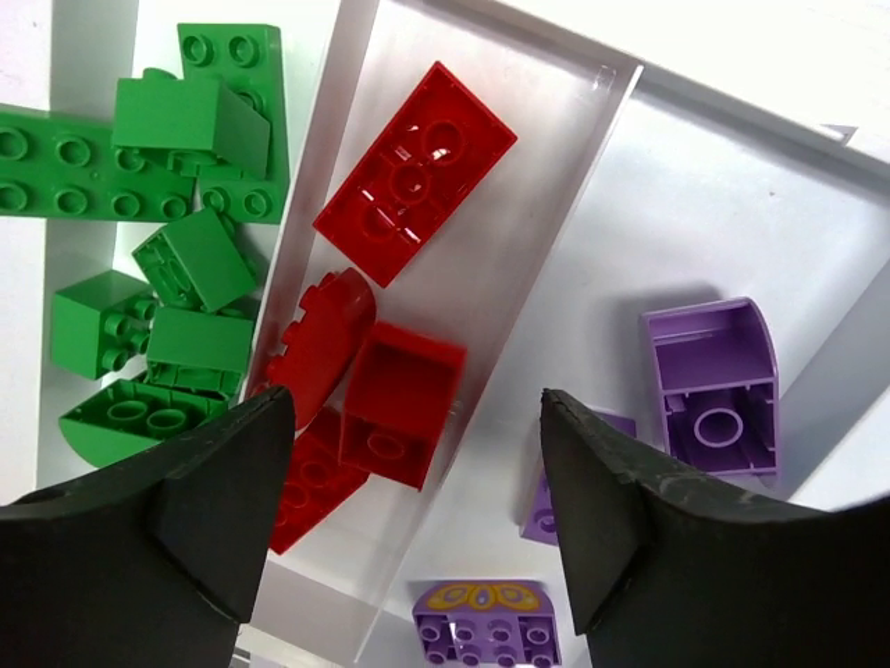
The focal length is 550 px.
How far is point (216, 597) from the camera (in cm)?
9.9
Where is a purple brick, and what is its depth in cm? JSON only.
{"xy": [538, 528], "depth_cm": 21.2}
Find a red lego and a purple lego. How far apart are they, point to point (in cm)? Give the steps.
Red lego: at (442, 139), depth ≈ 16.5 cm
Purple lego: at (495, 622), depth ≈ 23.9 cm
Gap in the image plane ≈ 18.6 cm
Depth gap = 23.9 − 16.5 = 7.4 cm
Total distance = √(gap in the image plane² + depth gap²) = √(18.6² + 7.4²) = 20.0 cm
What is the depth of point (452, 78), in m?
0.157
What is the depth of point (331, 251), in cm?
20.6
